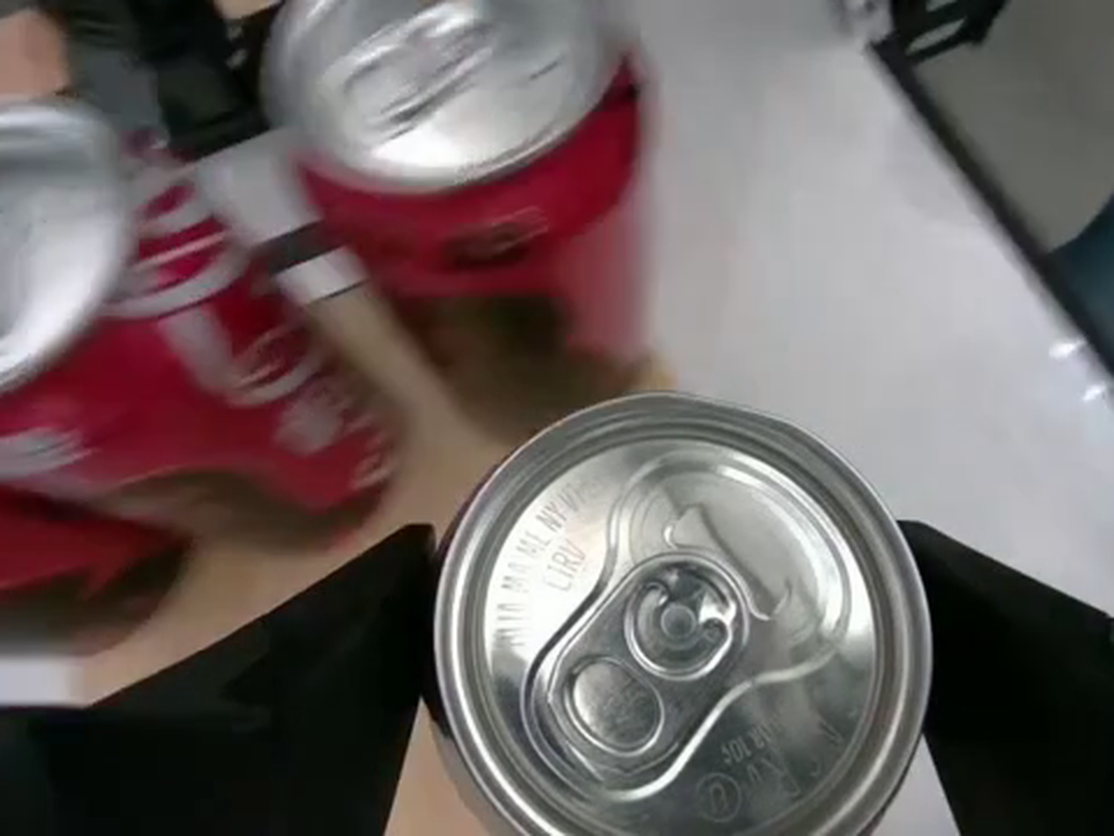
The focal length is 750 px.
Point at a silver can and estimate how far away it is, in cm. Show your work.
Location: (683, 649)
Opposite edges: (437, 615), (924, 615)
Size in the image = 924 - 437 = 487 px
True size ≈ 5.4 cm
Distance = focal length * true size / size in the image = 750 * 5.4 / 487 = 8.3 cm
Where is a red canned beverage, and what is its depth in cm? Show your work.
Location: (456, 105)
Opposite edges: (322, 218), (636, 214)
Size in the image = sqrt((636 - 322)^2 + (218 - 214)^2) = 314 px
True size ≈ 5.5 cm
Distance = focal length * true size / size in the image = 750 * 5.5 / 314 = 13.1 cm
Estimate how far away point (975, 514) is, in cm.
35.6
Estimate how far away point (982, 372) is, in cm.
37.8
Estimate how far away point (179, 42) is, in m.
0.39
